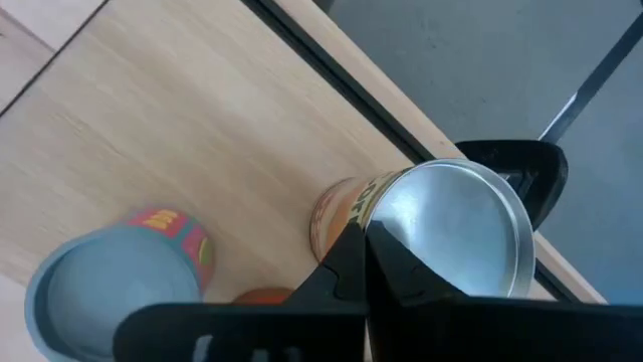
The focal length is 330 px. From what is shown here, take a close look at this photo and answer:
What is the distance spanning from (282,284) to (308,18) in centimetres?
16.4

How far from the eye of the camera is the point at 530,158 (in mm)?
251

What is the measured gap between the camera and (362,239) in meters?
0.09

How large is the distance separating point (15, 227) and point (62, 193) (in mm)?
29

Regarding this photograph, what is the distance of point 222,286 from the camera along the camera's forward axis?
0.627ft

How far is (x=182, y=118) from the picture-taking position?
0.589ft

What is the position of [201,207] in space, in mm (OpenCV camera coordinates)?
(-68, 14, 185)

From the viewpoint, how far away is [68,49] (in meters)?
0.17

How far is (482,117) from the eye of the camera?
92.1 centimetres

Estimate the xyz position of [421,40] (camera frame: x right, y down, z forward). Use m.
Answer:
(0.268, -0.378, 0.870)

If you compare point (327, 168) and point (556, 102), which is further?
point (556, 102)

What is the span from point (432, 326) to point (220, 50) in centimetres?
17.7

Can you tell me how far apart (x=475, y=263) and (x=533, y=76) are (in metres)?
1.04

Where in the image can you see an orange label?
[338, 213]

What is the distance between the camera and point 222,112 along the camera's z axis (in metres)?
0.18

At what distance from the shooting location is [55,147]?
170mm

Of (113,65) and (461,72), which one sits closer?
(113,65)

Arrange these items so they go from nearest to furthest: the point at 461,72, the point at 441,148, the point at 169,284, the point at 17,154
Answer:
the point at 169,284 < the point at 17,154 < the point at 441,148 < the point at 461,72
